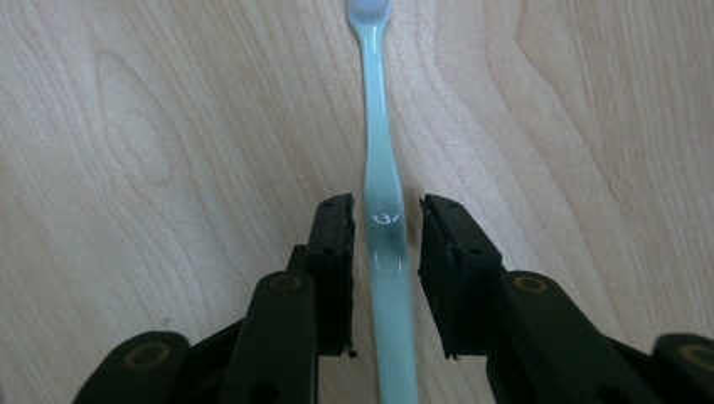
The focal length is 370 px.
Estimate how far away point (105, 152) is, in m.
0.12
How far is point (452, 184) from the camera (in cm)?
11.6
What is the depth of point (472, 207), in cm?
11.7
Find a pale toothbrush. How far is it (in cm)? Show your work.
Pixel: (383, 219)
Edges: (364, 203), (403, 200)
Size in the image = √((403 − 364)² + (203 − 200)²) = 39 px
Real size ≈ 1.2 cm
Distance from the camera = focal length × real size / size in the image = 370 × 1.2 / 39 = 11.4 cm
